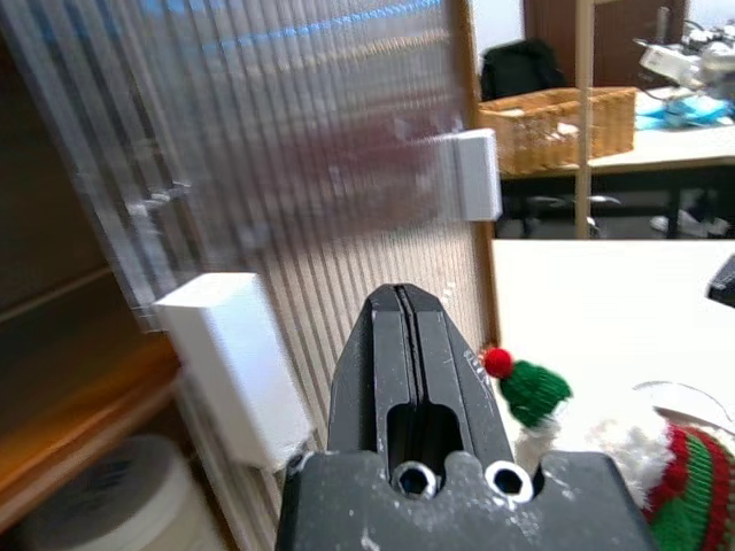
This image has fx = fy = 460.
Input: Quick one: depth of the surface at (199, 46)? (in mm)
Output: around 124 mm
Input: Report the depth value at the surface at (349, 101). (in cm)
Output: around 18.3 cm
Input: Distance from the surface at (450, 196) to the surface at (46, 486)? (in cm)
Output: around 23.1 cm
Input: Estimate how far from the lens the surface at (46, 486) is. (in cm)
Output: around 10.0 cm
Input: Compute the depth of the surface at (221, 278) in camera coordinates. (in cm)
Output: around 12.2 cm
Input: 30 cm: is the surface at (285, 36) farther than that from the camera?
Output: no
